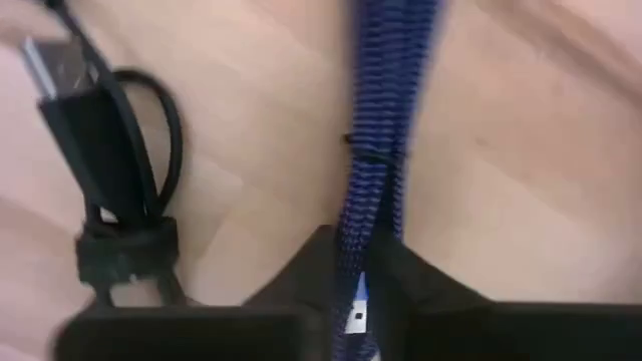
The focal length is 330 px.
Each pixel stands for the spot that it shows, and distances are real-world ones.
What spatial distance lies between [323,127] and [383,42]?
0.096 feet

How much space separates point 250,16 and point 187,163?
0.047m

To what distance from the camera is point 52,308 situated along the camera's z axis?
0.342 feet

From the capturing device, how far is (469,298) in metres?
0.061

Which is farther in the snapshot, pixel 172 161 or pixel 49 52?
pixel 172 161

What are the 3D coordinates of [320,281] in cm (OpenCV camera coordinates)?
(0.0, 2.0, 6.6)

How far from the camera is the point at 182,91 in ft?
0.306

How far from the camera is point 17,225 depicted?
99 mm

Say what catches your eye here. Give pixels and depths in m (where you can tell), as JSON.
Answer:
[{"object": "coiled black cable", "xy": [110, 181]}, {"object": "blue braided USB cable", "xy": [386, 119]}, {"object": "stretch", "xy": [366, 217], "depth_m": 0.099}]

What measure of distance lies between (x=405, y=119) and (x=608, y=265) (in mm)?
100

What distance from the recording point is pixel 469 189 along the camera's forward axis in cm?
10.8

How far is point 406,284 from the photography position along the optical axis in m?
0.067

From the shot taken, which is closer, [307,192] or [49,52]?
[49,52]

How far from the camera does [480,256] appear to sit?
0.114m

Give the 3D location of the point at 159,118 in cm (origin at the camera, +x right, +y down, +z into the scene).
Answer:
(-4.6, -1.9, 9.5)

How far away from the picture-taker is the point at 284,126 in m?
0.098

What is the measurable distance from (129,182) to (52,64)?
1.26 inches
